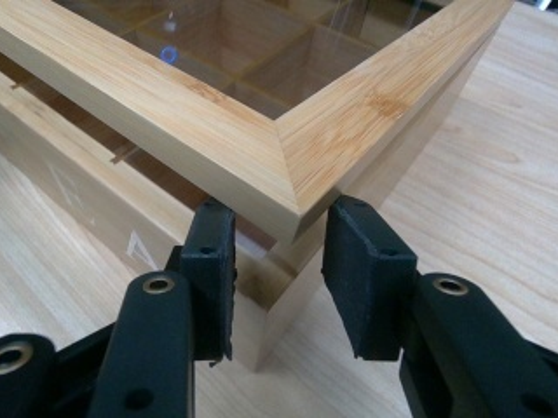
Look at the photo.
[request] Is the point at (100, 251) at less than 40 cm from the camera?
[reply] yep
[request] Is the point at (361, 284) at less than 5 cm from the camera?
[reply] nope
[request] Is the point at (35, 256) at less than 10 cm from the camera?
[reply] nope
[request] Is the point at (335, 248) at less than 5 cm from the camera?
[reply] nope
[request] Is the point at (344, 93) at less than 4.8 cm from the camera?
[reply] nope
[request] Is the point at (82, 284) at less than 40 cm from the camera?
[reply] yep
